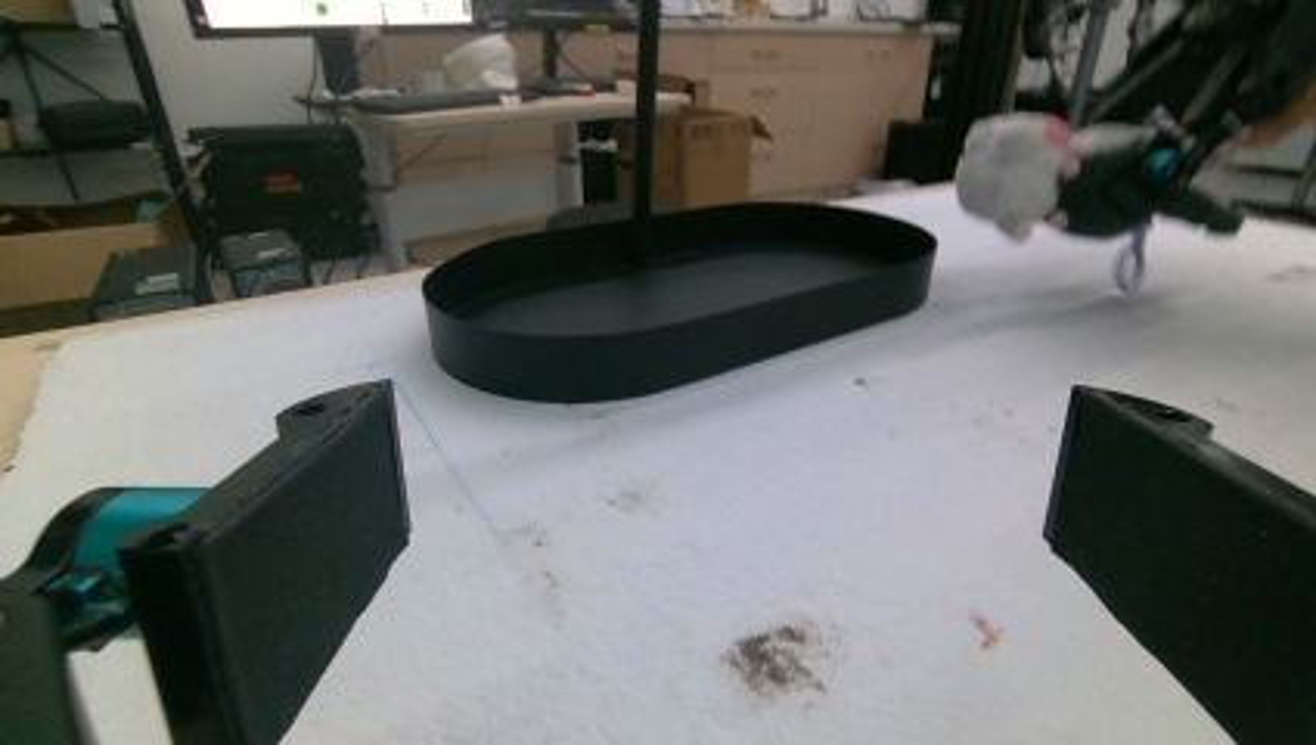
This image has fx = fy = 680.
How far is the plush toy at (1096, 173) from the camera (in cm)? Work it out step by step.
Actual size ≈ 5.7 cm
Edge pixels: (1095, 126), (1099, 237)
Apparent size = √((1099 - 1095)² + (237 - 126)²) = 111 px
Distance from the camera = focal length × actual size / apparent size = 680 × 5.7 / 111 = 34.9 cm
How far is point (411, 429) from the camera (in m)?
0.26
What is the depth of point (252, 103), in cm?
255.2
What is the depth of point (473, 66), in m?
1.68
